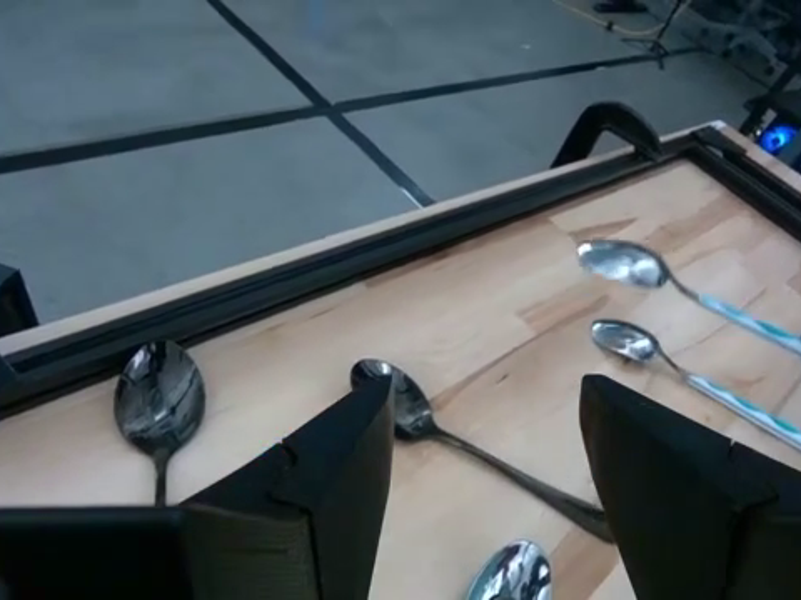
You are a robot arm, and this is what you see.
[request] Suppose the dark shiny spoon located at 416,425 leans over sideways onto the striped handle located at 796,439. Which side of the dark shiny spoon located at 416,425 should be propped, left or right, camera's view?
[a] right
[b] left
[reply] [a] right
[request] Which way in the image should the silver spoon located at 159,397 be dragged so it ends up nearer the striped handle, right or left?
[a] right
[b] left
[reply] [a] right
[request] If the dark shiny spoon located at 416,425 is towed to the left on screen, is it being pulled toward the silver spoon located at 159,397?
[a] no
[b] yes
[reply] [b] yes
